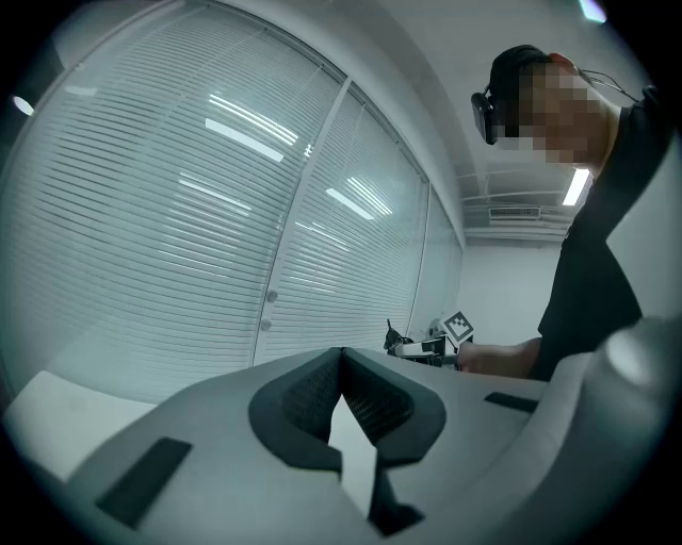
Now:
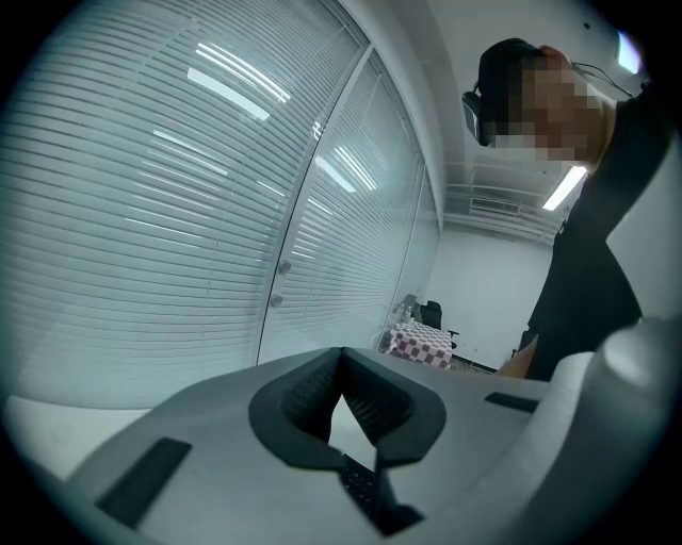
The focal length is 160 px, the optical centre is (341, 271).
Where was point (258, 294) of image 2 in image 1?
[253, 312]
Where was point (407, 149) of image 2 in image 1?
[408, 169]
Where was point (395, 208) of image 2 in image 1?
[400, 228]
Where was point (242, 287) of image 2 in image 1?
[236, 307]
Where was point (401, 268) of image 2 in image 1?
[415, 290]
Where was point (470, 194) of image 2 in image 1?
[487, 205]
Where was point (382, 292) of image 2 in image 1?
[392, 315]
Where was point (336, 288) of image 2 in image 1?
[333, 312]
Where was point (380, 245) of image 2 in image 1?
[385, 267]
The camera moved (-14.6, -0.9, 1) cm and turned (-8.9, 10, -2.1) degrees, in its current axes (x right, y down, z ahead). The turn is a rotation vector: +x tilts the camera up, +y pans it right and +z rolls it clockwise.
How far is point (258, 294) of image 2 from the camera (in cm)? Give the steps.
Same point in image 1: (253, 312)
Lens distortion: too large to triangulate
Estimated depth ≈ 42.8 cm
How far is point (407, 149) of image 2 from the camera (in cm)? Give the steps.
Same point in image 1: (408, 169)
Lens distortion: too large to triangulate
Estimated depth ≈ 105.4 cm
